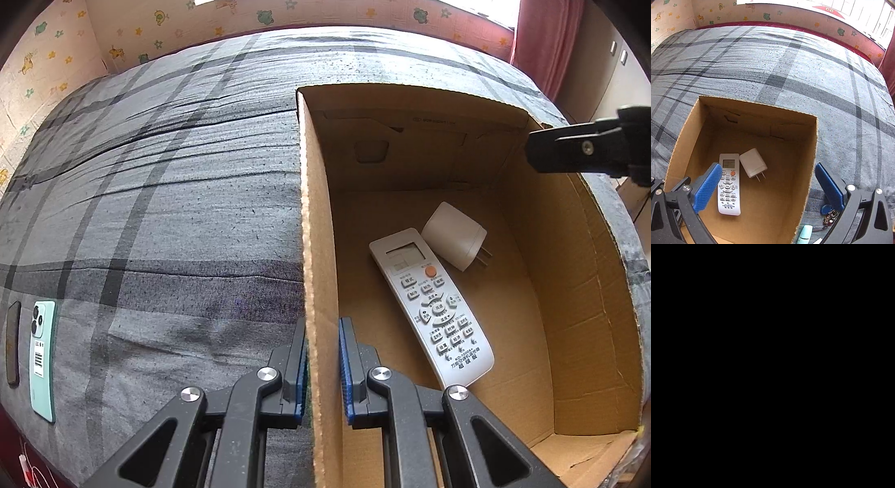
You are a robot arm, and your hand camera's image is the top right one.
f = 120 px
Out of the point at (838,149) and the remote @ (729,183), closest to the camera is the remote @ (729,183).
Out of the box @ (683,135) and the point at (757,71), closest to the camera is the box @ (683,135).
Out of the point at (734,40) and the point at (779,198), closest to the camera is the point at (779,198).
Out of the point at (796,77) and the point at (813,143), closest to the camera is the point at (813,143).
